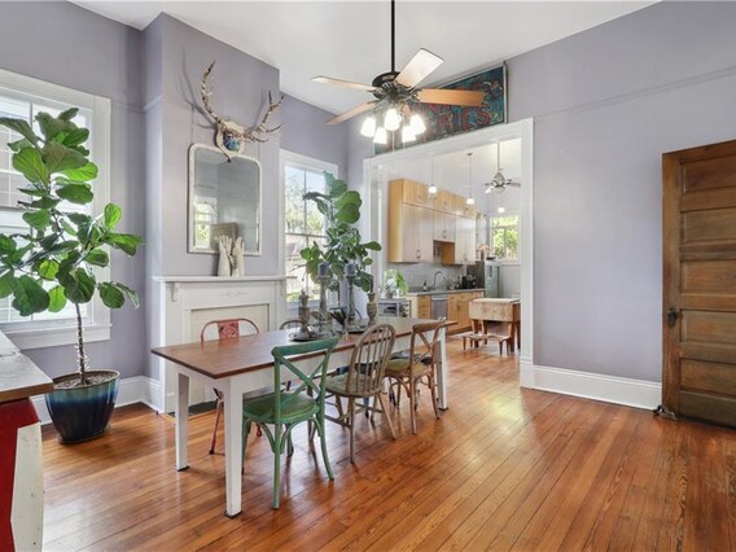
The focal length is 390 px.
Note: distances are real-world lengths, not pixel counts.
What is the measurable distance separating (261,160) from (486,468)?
3590 mm

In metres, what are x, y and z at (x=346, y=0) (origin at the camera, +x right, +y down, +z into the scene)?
(-0.18, -2.31, 3.25)

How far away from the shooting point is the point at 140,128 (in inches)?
142

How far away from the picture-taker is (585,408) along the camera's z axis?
11.6 feet

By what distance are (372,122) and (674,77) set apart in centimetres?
264

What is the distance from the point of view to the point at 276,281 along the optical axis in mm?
4288

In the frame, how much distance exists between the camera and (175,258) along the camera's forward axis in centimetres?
348

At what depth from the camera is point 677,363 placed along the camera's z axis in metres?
3.28

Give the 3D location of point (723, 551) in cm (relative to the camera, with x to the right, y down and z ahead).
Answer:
(156, 121, 177)

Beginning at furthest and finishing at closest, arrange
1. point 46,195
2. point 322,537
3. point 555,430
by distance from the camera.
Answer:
1. point 555,430
2. point 46,195
3. point 322,537

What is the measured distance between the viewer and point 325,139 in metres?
5.43

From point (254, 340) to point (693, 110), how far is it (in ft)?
13.0

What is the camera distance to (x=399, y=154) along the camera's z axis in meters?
5.17

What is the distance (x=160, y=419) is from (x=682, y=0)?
558 centimetres

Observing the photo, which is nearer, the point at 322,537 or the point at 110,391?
the point at 322,537

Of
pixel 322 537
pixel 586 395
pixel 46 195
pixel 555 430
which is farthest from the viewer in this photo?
pixel 586 395

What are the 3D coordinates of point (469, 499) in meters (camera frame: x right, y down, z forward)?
(0.55, 1.21, 2.12)

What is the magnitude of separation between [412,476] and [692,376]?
253cm

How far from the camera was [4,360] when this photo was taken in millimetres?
1471

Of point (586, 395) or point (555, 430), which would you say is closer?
point (555, 430)

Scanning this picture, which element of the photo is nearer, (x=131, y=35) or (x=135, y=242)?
(x=135, y=242)

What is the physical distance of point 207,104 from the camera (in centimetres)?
365

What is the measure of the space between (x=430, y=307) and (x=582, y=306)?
3.21 metres
